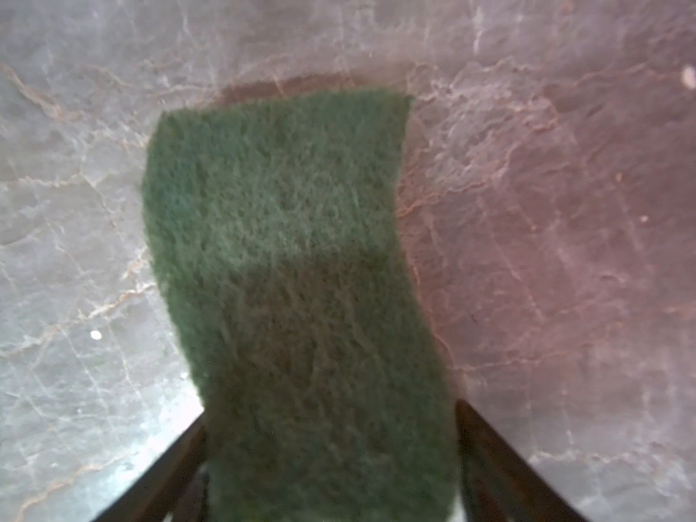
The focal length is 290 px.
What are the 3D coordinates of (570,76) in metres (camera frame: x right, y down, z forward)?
(0.067, -0.052, 0.091)

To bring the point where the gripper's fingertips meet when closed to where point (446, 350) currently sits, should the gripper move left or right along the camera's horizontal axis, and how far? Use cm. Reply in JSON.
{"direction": "right", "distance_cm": 3.6}

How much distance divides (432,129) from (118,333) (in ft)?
0.404

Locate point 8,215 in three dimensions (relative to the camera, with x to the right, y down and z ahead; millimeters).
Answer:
(-118, -15, 95)

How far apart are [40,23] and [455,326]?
16.5 cm

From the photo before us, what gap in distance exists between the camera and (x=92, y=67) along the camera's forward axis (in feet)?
0.298

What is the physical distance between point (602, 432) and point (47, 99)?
209 mm

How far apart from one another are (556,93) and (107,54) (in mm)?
143

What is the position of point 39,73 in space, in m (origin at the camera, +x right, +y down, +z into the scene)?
(-0.103, -0.058, 0.091)

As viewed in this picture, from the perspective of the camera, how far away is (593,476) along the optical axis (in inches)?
3.99

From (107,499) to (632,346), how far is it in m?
0.186

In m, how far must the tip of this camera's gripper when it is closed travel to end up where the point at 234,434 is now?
0.031

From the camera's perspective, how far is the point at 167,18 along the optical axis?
0.090m

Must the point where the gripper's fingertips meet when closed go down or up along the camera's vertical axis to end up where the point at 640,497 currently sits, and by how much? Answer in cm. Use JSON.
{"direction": "down", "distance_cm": 2.3}

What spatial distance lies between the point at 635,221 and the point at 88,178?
176mm

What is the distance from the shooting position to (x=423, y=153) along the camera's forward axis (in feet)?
0.306

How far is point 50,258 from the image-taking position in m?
0.096

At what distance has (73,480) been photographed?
102 mm

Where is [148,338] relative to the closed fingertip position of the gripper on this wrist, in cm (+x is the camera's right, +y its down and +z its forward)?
(-6.5, -2.4, 0.2)

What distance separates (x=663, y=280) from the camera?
9.6cm

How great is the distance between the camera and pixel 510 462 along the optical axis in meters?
0.072

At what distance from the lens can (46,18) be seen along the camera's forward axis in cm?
9.0
